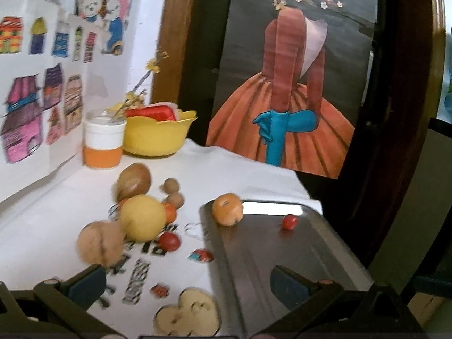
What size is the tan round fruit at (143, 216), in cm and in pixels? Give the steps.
Physical size ≈ 5.5 cm
Opposite edges: (143, 195), (143, 242)
Apparent size = 242 - 195 = 47 px
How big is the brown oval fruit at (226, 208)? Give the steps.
Physical size ≈ 4.6 cm
Opposite edges: (222, 195), (232, 225)
Apparent size = √((232 - 222)² + (225 - 195)²) = 32 px
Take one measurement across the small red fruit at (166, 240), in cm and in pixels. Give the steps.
Physical size ≈ 2.7 cm
Opposite edges: (159, 237), (179, 247)
Apparent size = √((179 - 159)² + (247 - 237)²) = 22 px
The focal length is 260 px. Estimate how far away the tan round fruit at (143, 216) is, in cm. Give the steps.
Distance from the camera = focal length · physical size / apparent size = 260 · 5.5 / 47 = 30.4 cm
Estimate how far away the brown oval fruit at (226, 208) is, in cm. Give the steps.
Distance from the camera = focal length · physical size / apparent size = 260 · 4.6 / 32 = 37.4 cm
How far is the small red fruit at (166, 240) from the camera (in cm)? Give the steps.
Distance from the camera = focal length · physical size / apparent size = 260 · 2.7 / 22 = 31.9 cm
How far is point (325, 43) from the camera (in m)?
0.728
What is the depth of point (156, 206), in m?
0.302
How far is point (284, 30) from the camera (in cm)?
72.5
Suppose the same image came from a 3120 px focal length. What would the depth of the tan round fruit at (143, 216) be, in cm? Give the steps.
Distance from the camera = focal length · physical size / apparent size = 3120 · 5.5 / 47 = 365.1 cm
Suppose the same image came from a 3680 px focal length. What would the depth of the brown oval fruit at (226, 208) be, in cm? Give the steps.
Distance from the camera = focal length · physical size / apparent size = 3680 · 4.6 / 32 = 529.0 cm
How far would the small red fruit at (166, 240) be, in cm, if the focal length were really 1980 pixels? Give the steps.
Distance from the camera = focal length · physical size / apparent size = 1980 · 2.7 / 22 = 243.0 cm
